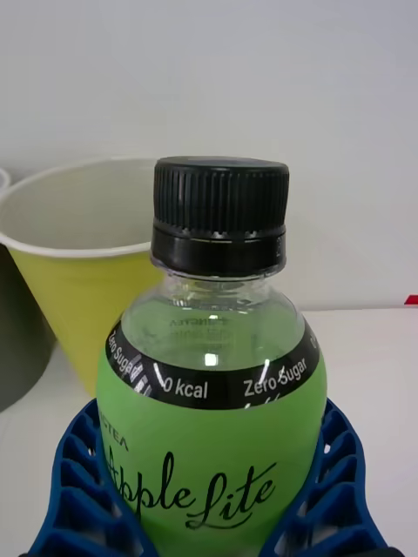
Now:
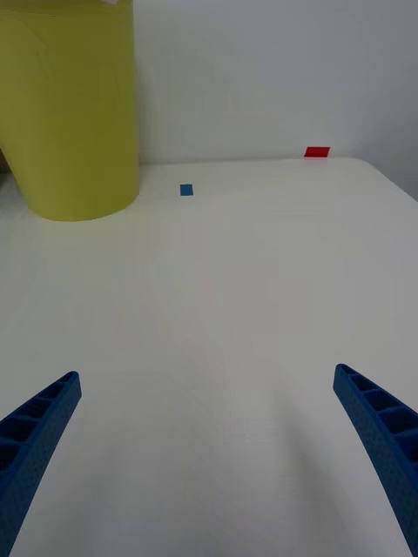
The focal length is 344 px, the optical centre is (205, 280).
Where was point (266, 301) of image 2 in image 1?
out of view
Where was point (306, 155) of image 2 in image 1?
[407, 302]
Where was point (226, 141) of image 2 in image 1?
[314, 290]
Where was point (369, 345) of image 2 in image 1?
out of view
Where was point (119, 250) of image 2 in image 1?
hidden
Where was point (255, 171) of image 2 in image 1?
[349, 330]
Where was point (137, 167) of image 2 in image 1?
hidden
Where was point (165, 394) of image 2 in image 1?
out of view
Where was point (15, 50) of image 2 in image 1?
[91, 295]
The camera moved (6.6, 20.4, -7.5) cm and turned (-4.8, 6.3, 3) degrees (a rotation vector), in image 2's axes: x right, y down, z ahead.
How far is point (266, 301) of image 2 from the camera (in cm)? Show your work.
Same point in image 1: out of view, so can't triangulate
Estimated depth: about 32.9 cm
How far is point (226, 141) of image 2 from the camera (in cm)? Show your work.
Same point in image 1: (314, 290)
Lens distortion: small
Corrected for the turn = (314, 290) rotated by (4.8, -6.3, -3) degrees = (273, 257)
Disparity in y = 257 - 141 = 116 px
Pixels from centre = 257 - 280 = -23 px
Depth = (focal length * move down - pixels from centre * move ahead) / disparity = (344 * 20.4 - (-23) * (-7.5)) / 116 = (7017.6 - 172.5) / 116 = 6845.1 / 116 = 59.0 cm
